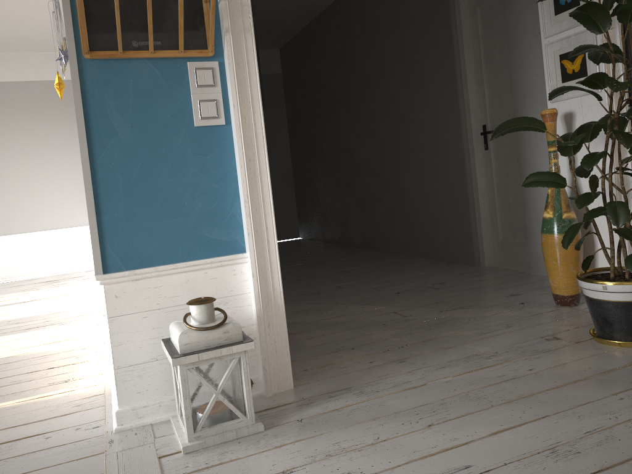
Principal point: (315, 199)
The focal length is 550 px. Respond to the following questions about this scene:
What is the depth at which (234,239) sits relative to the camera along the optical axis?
2.24 m

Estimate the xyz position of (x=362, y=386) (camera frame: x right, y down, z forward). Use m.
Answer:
(0.19, 0.76, 2.24)

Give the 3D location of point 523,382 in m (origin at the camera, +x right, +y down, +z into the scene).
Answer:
(0.80, 0.70, 2.10)

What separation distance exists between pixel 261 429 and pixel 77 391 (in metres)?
1.13

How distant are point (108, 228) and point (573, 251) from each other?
94.9 inches

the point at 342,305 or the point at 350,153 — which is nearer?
the point at 342,305

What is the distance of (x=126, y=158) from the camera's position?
82.5 inches

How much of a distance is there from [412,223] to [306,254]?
1631mm

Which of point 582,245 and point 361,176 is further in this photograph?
point 361,176

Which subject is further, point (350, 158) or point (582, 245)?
point (350, 158)

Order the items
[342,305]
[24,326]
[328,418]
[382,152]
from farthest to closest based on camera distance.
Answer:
[382,152]
[24,326]
[342,305]
[328,418]

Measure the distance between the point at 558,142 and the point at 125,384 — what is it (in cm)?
216

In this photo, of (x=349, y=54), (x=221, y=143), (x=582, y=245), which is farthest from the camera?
(x=349, y=54)

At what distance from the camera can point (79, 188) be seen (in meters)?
7.55

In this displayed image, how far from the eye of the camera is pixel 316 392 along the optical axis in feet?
7.31

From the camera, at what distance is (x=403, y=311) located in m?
3.39

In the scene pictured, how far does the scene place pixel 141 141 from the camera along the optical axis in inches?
83.2

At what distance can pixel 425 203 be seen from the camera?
5.21 m

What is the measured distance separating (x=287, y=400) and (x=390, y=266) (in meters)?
2.99

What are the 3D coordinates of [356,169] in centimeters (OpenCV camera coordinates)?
(48, -36, 652)

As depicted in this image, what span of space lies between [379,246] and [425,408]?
4242 mm

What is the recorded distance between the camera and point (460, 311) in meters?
3.22

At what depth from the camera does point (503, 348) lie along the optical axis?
251 cm
